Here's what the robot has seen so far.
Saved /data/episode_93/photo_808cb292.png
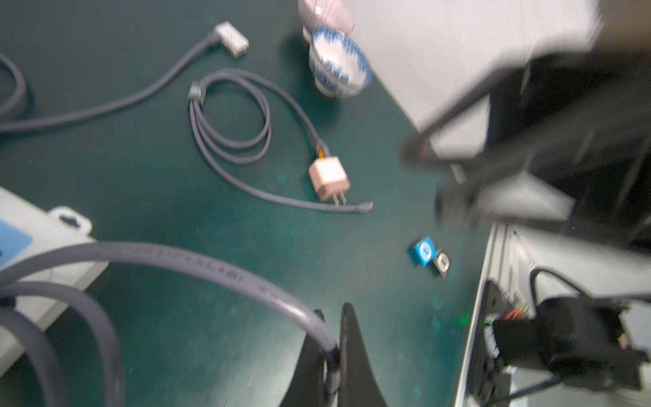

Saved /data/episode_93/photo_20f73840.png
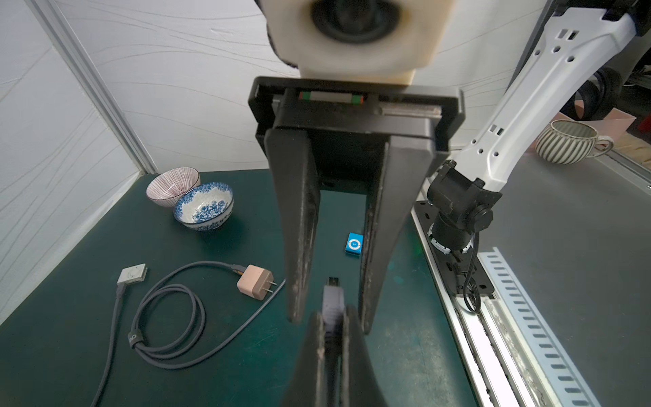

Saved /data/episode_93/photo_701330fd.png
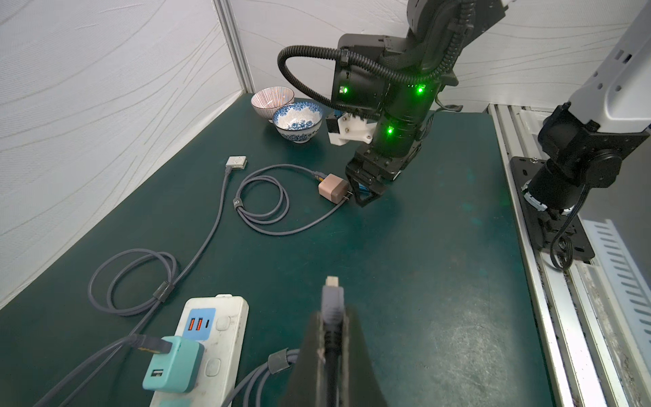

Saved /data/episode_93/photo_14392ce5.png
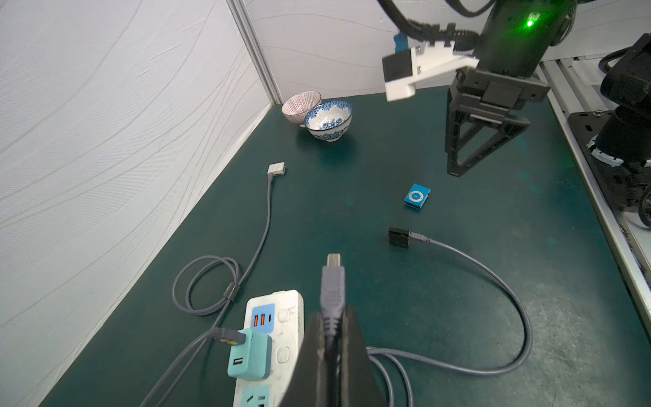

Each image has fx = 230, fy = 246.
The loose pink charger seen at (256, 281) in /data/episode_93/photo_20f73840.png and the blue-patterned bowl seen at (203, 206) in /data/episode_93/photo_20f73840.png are 0.244 metres apart.
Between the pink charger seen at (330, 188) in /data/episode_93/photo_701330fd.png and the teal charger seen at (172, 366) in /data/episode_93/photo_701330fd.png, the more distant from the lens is the pink charger.
